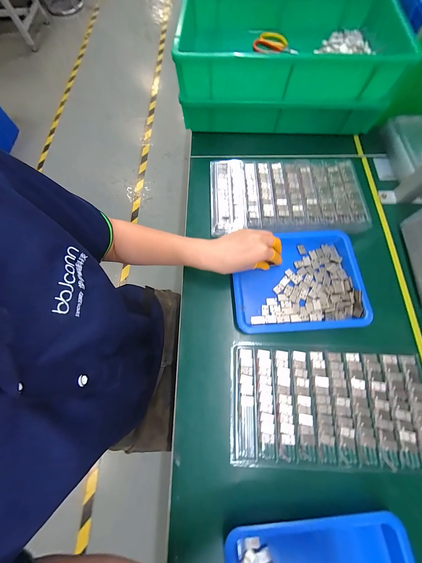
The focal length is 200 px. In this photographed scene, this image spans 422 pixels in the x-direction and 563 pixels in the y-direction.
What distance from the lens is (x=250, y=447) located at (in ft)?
0.949

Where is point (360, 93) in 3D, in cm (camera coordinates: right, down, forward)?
(28.6, -36.0, 38.9)

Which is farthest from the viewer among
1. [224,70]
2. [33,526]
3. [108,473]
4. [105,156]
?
[105,156]

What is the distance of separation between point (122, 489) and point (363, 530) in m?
1.015

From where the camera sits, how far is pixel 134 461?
0.948m

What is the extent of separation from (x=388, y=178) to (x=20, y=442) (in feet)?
2.279

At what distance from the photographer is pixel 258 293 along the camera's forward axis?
0.358m

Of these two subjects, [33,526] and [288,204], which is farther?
[288,204]

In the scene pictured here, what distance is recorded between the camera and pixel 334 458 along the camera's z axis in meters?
0.280

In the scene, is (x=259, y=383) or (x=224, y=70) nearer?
(x=259, y=383)

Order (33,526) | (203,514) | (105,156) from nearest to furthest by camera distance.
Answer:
(33,526), (203,514), (105,156)

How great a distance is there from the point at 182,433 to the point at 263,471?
0.398 feet

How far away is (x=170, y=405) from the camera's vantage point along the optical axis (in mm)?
466

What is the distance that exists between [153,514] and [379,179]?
1311 millimetres

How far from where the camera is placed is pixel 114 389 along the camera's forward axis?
0.818 feet

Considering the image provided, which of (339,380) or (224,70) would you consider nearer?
(339,380)

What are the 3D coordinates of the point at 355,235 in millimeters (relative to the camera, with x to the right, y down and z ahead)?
(288, -92, 406)

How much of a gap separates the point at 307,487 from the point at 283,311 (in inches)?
9.34

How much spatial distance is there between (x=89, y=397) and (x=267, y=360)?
0.242 m

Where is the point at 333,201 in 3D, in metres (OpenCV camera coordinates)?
(0.235, -0.154, 0.391)

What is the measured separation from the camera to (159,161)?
150.2cm

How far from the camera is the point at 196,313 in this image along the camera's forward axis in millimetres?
358

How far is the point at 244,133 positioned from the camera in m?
0.489
